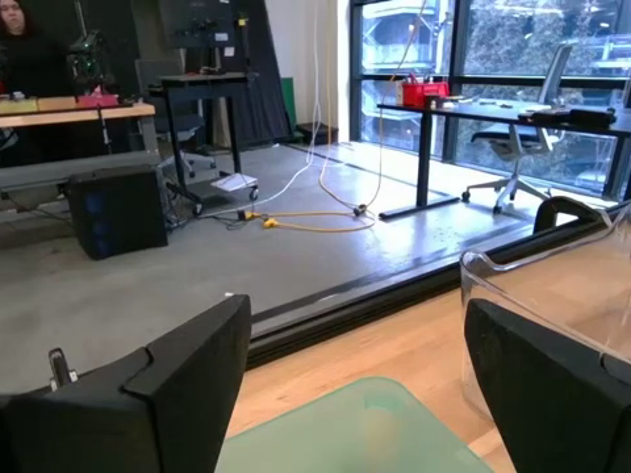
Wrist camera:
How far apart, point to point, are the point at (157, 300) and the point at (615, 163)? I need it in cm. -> 314.6 cm
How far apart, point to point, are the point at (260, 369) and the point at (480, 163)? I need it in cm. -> 412.1 cm
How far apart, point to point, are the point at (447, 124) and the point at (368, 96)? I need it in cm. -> 110.4 cm
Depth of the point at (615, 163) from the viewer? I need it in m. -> 2.975 m
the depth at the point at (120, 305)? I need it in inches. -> 81.0 in
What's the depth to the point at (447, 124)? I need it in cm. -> 423.1 cm
